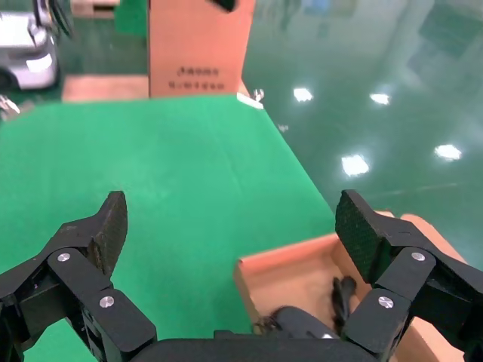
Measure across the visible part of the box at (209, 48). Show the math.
Actual size: about 39.2 cm
Endpoints: (149, 48), (245, 48)
Size in pixels = 245 - 149 = 96 px
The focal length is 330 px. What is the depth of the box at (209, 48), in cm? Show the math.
Distance = focal length * actual size / size in pixels = 330 * 39.2 / 96 = 134.8 cm
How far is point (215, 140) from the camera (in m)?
0.703
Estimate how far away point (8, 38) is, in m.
1.755
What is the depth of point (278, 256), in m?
0.476
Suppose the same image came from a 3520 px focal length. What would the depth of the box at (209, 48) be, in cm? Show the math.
Distance = focal length * actual size / size in pixels = 3520 * 39.2 / 96 = 1437.3 cm
